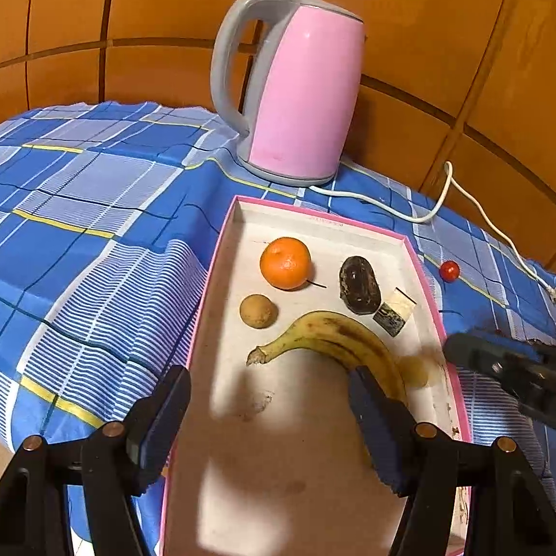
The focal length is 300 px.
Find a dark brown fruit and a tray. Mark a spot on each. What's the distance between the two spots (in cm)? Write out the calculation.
Dark brown fruit: pixel (360, 293), depth ≈ 22.3 cm
Tray: pixel (274, 491), depth ≈ 14.2 cm
Gap in the image plane ≈ 13.1 cm
Depth gap = 22.3 - 14.2 = 8.1 cm
Straight-line distance = √(gap in the image plane² + depth gap²) = √(13.1² + 8.1²) = 15.4 cm
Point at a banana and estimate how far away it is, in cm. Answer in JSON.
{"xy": [333, 334], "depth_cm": 19.7}
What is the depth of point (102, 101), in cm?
53.2
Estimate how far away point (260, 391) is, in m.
0.183
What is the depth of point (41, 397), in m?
0.141
